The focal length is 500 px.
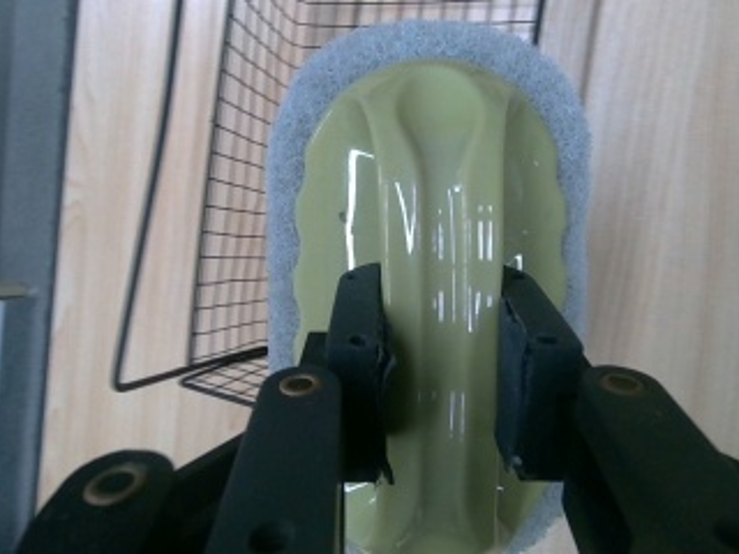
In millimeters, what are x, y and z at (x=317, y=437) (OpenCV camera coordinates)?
(-6, 20, 62)

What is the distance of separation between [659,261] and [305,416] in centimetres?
22.7

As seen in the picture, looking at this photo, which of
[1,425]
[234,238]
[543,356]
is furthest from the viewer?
[1,425]

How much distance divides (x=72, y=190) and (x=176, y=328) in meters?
0.143

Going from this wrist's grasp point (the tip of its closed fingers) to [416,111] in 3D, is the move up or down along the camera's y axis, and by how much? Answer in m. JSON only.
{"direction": "up", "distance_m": 0.037}

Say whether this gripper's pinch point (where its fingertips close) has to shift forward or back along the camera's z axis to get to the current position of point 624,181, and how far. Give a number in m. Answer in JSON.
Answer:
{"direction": "forward", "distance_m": 0.128}

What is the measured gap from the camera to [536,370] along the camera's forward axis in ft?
0.246

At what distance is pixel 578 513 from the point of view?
71 millimetres

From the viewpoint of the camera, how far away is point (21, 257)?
1.282 m

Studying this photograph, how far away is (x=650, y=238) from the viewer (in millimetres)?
238

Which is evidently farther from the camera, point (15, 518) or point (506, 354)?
point (15, 518)

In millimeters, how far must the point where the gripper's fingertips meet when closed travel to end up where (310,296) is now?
27

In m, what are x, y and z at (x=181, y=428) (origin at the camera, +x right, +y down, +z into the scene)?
(-0.132, 0.106, 0.354)

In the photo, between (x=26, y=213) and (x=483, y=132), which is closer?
(x=483, y=132)

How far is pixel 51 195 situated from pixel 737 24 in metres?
1.376

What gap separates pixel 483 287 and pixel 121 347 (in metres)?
0.354

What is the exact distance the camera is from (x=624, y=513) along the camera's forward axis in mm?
55

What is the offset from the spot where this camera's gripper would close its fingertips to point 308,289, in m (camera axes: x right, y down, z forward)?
(-0.027, -0.005, 0.005)

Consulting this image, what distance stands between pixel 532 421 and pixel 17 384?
4.995ft

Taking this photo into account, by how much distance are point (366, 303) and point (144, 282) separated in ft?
1.047

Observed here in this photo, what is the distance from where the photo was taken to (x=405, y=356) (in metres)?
0.087

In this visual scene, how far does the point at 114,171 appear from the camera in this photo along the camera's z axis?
1.217 feet

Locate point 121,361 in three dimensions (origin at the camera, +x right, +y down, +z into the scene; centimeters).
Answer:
(-18.3, 6.2, 37.3)

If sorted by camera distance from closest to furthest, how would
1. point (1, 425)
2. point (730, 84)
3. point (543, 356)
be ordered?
point (543, 356) < point (730, 84) < point (1, 425)

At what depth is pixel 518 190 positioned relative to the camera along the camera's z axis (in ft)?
0.331

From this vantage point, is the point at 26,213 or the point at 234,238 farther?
the point at 26,213

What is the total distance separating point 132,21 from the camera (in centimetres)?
36.2
